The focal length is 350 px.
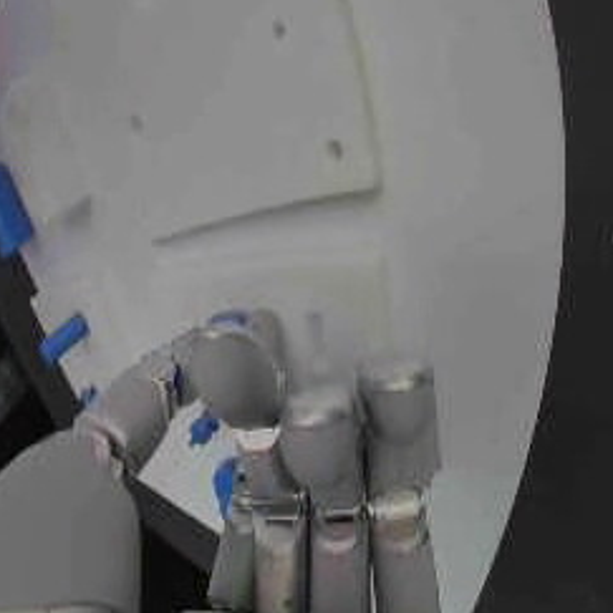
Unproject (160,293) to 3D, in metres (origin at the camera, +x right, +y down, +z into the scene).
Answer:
(-0.074, -0.007, 0.169)

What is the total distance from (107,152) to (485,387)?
0.584 ft

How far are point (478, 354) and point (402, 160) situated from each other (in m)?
0.053

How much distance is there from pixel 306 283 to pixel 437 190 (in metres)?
0.049

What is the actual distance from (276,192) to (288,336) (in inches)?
1.74

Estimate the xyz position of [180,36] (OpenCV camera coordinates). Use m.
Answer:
(-0.036, -0.076, 0.104)

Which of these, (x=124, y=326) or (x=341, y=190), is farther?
(x=124, y=326)

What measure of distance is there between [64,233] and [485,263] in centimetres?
23.9

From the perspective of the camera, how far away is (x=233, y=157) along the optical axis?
114 mm

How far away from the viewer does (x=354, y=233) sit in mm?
115

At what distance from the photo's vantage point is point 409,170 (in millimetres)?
100

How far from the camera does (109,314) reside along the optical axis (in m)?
0.202

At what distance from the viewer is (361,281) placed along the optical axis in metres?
0.113

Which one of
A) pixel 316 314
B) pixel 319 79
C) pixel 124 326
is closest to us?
pixel 319 79

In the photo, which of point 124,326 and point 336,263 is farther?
point 124,326

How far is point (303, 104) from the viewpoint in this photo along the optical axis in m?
0.098

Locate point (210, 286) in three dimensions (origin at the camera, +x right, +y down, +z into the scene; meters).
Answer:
(-0.040, -0.008, 0.144)

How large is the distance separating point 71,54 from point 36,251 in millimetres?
171

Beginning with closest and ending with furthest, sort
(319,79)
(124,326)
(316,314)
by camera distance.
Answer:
(319,79) → (316,314) → (124,326)

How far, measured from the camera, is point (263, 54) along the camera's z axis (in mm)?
96

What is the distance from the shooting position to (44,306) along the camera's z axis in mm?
251

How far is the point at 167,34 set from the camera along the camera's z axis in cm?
10.5

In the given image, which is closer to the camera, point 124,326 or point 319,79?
point 319,79
